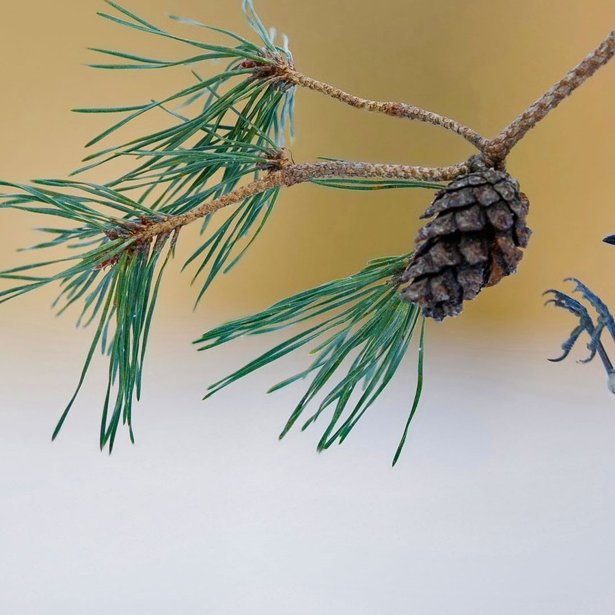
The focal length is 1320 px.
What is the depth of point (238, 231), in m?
0.383
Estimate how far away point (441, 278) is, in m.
0.329
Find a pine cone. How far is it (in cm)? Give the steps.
Pixel: (467, 242)
Endpoints: (422, 312), (510, 178)
Size in pixels = sqrt((510 - 422)^2 + (312 - 178)^2) = 160 px
True size: about 4.0 cm
Depth = focal length * true size / size in pixels = 1320 * 4.0 / 160 = 33.0 cm
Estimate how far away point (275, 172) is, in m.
0.343
